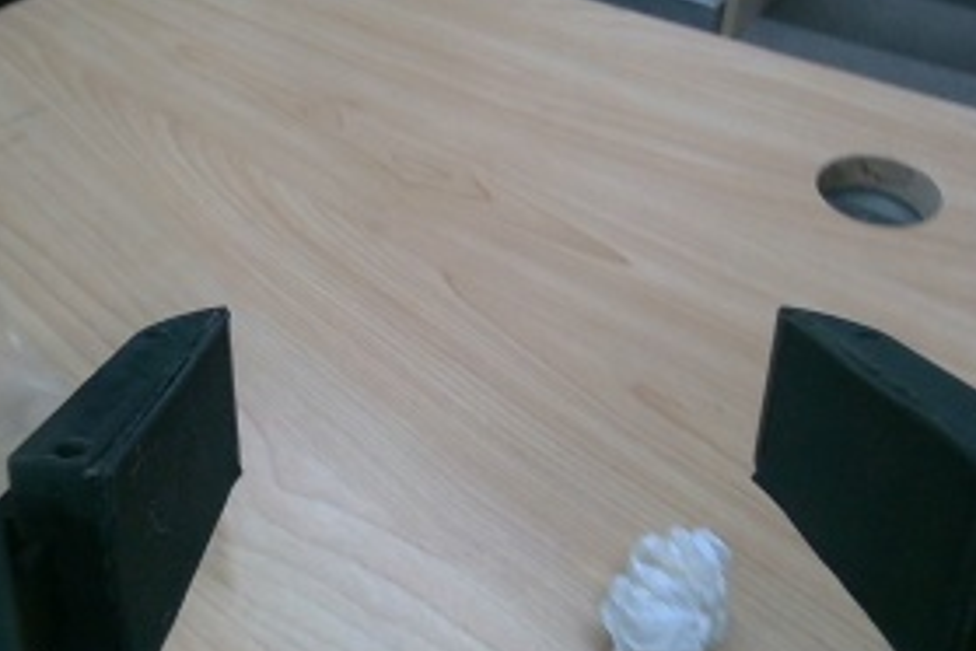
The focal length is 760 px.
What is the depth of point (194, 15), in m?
0.505
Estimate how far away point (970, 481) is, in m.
0.066
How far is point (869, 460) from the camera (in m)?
0.079
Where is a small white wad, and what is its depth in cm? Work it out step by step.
Location: (666, 600)
Edges: (603, 600), (729, 600)
Apparent size = 729 - 603 = 126 px
Real size ~ 3.2 cm
Depth = focal length * real size / apparent size = 760 * 3.2 / 126 = 19.3 cm
